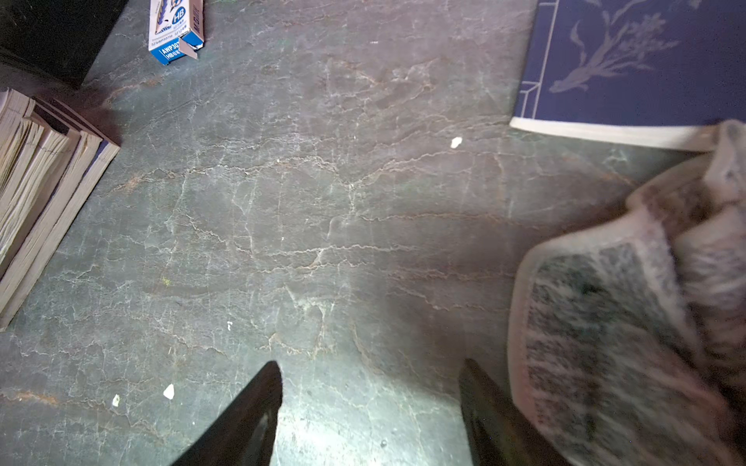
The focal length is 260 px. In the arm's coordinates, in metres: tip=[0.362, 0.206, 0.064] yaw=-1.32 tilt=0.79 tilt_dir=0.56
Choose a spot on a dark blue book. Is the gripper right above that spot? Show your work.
Dark blue book: pixel (630, 60)
Spot straight below the gripper: (397, 356)
Offset right in the picture ≈ 0.123 m
Offset up in the picture ≈ 0.135 m
Picture right, in the arm's axes = (cos(yaw), sin(yaw)) = (cos(-1.32), sin(-1.32)) = (0.248, -0.969)
Picture up, in the arm's axes = (-sin(yaw), cos(yaw)) = (0.969, 0.248)
Move = offset right × picture right + offset up × picture up = 0.123 × (0.248, -0.969) + 0.135 × (0.969, 0.248) = (0.161, -0.086) m
Goal = tip + move = (0.362, 0.206) + (0.161, -0.086) = (0.523, 0.120) m
Distance to move = √(0.161² + (-0.086)²) = 0.183 m
Lined up (within 0.02 m)? 0.183 ≥ 0.02, so no
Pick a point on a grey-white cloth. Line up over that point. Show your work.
Grey-white cloth: pixel (613, 322)
Spot straight below the gripper: (397, 356)
Offset right in the picture ≈ 0.098 m
Offset up in the picture ≈ 0.018 m
Picture right, in the arm's axes = (cos(yaw), sin(yaw)) = (cos(-1.32), sin(-1.32)) = (0.248, -0.969)
Picture up, in the arm's axes = (-sin(yaw), cos(yaw)) = (0.969, 0.248)
Move = offset right × picture right + offset up × picture up = 0.098 × (0.248, -0.969) + 0.018 × (0.969, 0.248) = (0.042, -0.090) m
Goal = tip + move = (0.362, 0.206) + (0.042, -0.090) = (0.404, 0.116) m
Distance to move = √(0.042² + (-0.090)²) = 0.099 m
Already lined up (within 0.02 m)? 0.099 ≥ 0.02, so no
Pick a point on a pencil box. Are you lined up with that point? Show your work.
Pencil box: pixel (175, 28)
Spot straight below the gripper: (397, 356)
Offset right in the picture ≈ -0.194 m
Offset up in the picture ≈ 0.253 m
Picture right, in the arm's axes = (cos(yaw), sin(yaw)) = (cos(-1.32), sin(-1.32)) = (0.248, -0.969)
Picture up, in the arm's axes = (-sin(yaw), cos(yaw)) = (0.969, 0.248)
Move = offset right × picture right + offset up × picture up = -0.194 × (0.248, -0.969) + 0.253 × (0.969, 0.248) = (0.197, 0.251) m
Goal = tip + move = (0.362, 0.206) + (0.197, 0.251) = (0.559, 0.457) m
Distance to move = √(0.197² + 0.251²) = 0.319 m
Lined up (within 0.02 m)? 0.319 ≥ 0.02, so no
